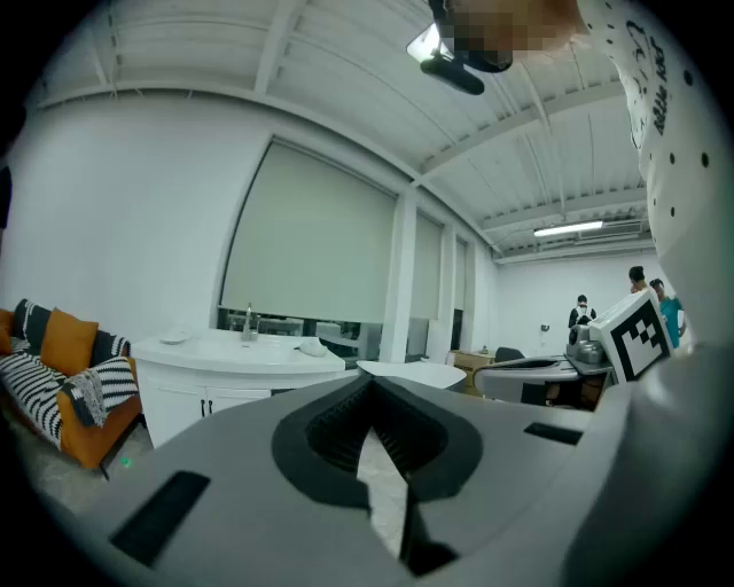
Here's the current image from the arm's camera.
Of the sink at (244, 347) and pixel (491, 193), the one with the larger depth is pixel (491, 193).
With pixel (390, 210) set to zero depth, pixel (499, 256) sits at 1.64 metres.
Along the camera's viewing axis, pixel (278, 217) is 1.29 metres out.
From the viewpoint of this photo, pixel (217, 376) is 0.55 metres away.
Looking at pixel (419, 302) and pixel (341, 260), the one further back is pixel (419, 302).
